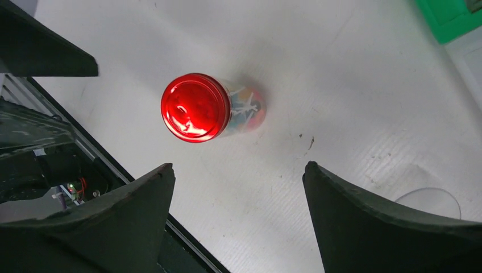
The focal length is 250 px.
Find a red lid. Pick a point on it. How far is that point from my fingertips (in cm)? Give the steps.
Where the fingertips would meet: pixel (239, 168), depth: about 14.9 cm
Red lid: pixel (195, 102), depth: about 21.8 cm
Ahead = object depth - fingertip depth = 21.8 - 14.9 = 6.9 cm
Right of the fingertips: about -4.0 cm
Down from the fingertips: about -5.0 cm
Total distance = sqrt(ahead^2 + right^2 + down^2) = sqrt(6.9^2 + (-4.0)^2 + (-5.0)^2) = 9.4 cm
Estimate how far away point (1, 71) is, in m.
0.194
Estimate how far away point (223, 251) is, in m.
0.373
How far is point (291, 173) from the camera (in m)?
0.321
